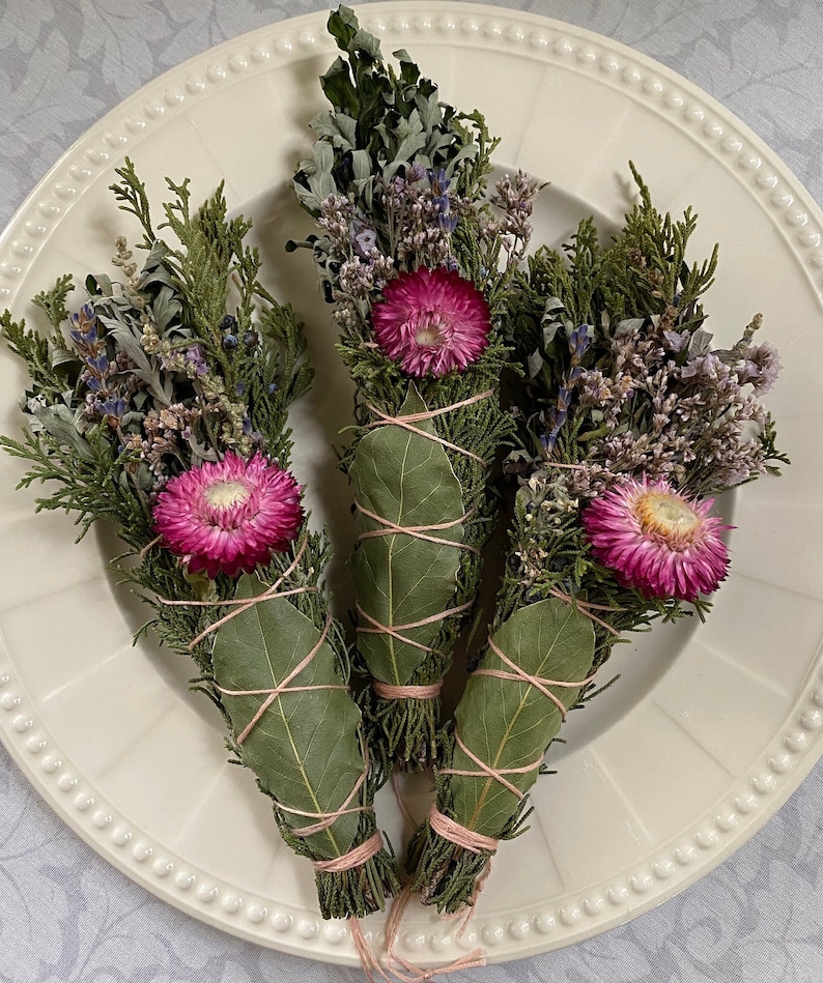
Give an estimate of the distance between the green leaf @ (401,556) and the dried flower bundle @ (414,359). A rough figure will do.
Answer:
2 inches.
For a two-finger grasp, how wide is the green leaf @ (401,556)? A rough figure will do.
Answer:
1 inch.
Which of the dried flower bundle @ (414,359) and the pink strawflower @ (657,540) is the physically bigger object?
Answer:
The dried flower bundle.
